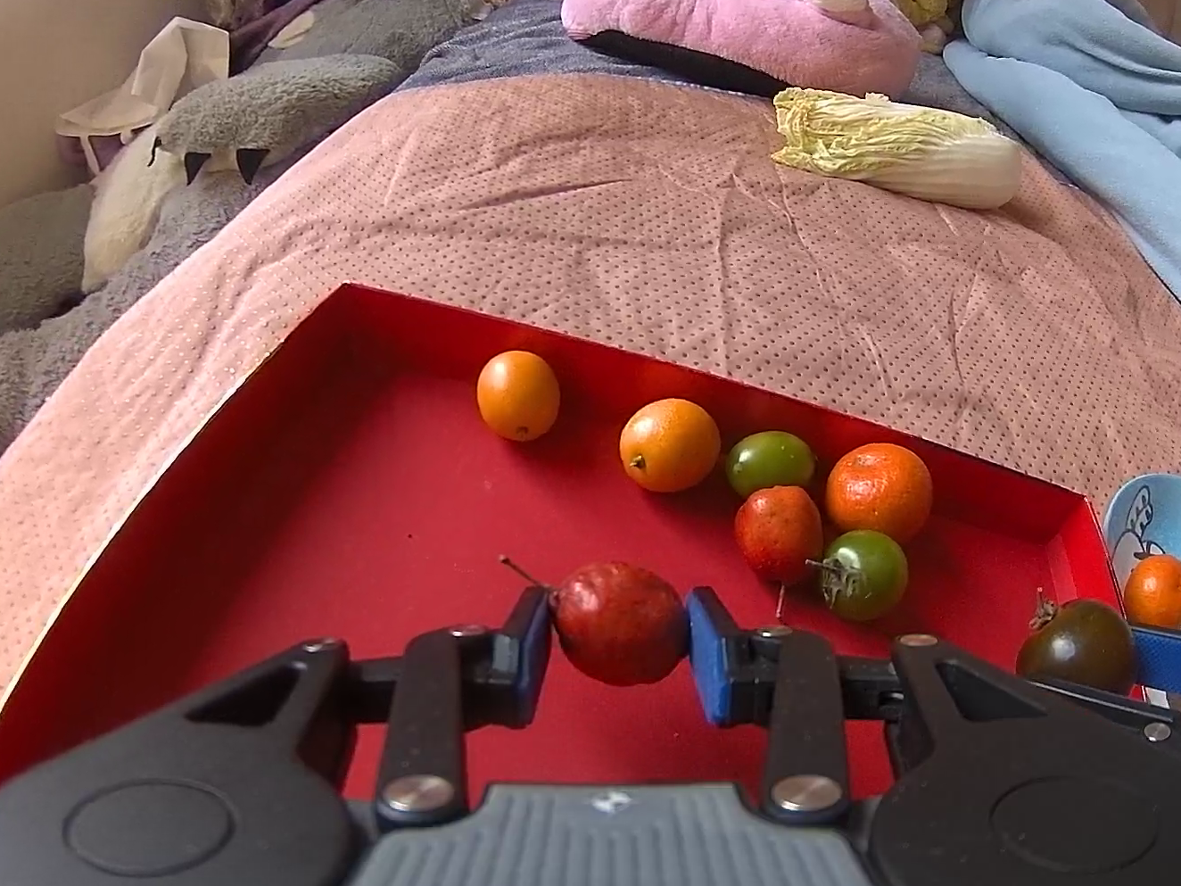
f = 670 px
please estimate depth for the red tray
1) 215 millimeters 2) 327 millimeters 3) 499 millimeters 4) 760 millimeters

1

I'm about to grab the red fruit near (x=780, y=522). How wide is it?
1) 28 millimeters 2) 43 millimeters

1

